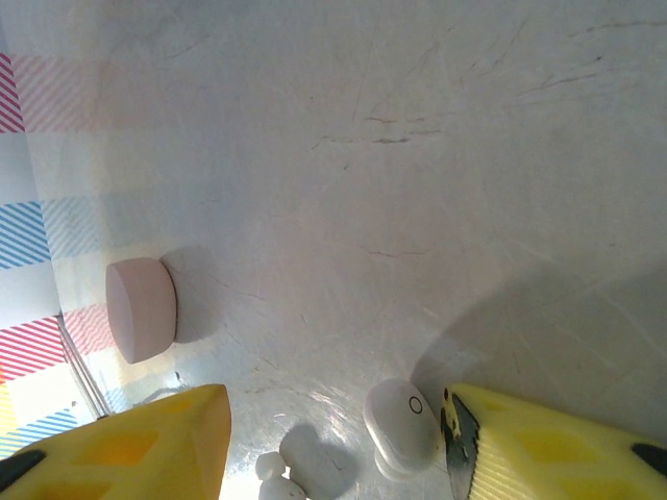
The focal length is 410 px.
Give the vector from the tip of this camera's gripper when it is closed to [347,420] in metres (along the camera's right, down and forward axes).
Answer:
(0.004, 0.017, 0.034)

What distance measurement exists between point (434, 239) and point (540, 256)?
22 mm

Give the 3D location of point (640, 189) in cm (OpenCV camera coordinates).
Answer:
(4.7, -0.9, 6.1)

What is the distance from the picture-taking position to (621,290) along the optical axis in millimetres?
65

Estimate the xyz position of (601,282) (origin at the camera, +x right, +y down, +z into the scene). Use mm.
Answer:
(45, 5, 67)

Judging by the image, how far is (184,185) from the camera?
0.18 meters

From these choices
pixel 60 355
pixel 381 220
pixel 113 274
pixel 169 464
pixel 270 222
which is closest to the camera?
pixel 169 464

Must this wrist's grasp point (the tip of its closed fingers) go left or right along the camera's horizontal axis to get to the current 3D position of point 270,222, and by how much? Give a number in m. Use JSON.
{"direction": "left", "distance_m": 0.021}

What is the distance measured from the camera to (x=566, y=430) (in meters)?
0.07

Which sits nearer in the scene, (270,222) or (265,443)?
(270,222)

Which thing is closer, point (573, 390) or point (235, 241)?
point (573, 390)

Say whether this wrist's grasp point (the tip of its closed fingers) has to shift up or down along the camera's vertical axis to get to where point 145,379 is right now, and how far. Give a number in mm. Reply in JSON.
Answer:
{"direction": "down", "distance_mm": 58}

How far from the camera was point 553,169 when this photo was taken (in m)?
0.07

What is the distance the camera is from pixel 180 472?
0.07 metres

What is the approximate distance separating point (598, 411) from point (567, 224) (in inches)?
1.34

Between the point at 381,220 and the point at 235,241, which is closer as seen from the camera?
the point at 381,220

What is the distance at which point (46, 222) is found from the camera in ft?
1.55

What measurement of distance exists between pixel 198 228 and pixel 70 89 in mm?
191

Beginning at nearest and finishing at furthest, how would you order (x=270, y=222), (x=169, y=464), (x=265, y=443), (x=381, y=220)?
1. (x=169, y=464)
2. (x=381, y=220)
3. (x=270, y=222)
4. (x=265, y=443)

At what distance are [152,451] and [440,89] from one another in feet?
0.27

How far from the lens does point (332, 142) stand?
0.11m

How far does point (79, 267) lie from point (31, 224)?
0.23 meters

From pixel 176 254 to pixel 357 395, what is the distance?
122 millimetres

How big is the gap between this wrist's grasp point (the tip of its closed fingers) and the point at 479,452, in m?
0.03

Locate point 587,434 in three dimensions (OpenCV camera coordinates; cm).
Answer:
(4.2, 3.0, 6.7)

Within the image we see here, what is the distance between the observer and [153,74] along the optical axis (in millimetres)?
176

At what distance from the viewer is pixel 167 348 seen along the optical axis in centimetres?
22.7
